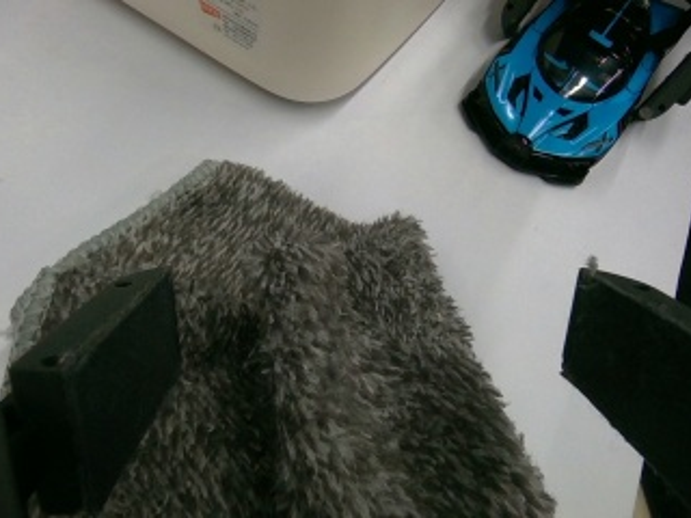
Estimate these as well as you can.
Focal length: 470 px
The cloth at (305, 357) has a depth from the camera of 97 mm.
The estimated depth of the blue toy car at (568, 83) from the camera is 218 mm.
Of the spot at (471, 132) and the white bin at (305, 42), the lower depth value goes to the white bin at (305, 42).
In this image, the depth of the spot at (104, 391) is roughly 67 mm.
The spot at (7, 132) has a depth from the camera of 179 mm.
Looking at the spot at (337, 126) and the spot at (139, 262), the one further back is the spot at (337, 126).
